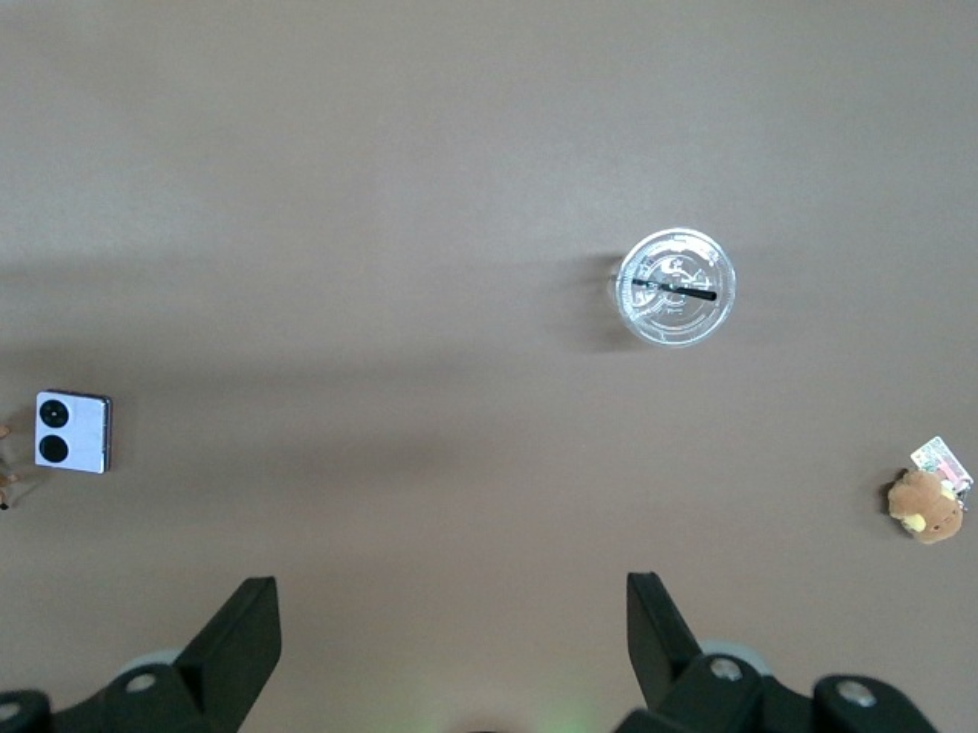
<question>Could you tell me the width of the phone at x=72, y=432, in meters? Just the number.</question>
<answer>0.08</answer>
